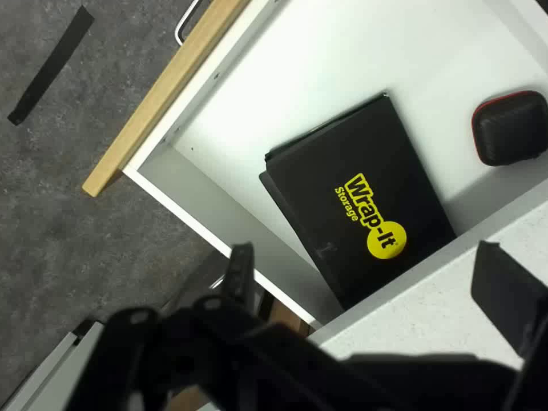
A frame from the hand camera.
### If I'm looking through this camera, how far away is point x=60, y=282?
Its depth is about 1.709 m.

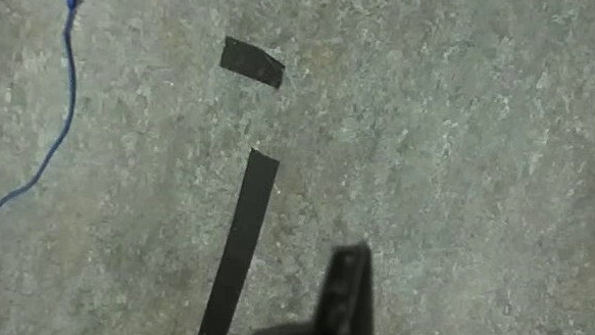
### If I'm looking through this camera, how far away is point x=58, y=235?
Its depth is about 1.364 m.

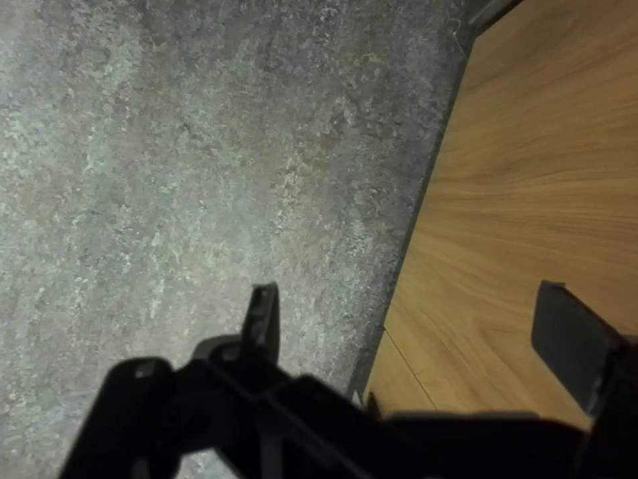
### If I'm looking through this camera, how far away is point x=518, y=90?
Its depth is about 0.508 m.

